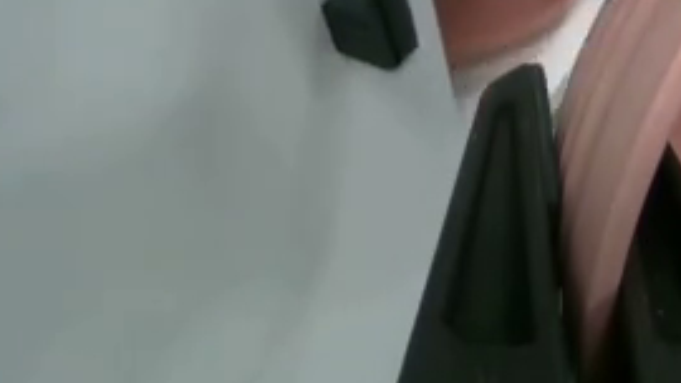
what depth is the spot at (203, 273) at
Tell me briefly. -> Around 7.7 in.
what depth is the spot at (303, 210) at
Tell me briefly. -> Around 8.7 in.
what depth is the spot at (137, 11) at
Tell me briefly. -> Around 6.3 in.
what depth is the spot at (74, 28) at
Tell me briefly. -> Around 5.9 in.
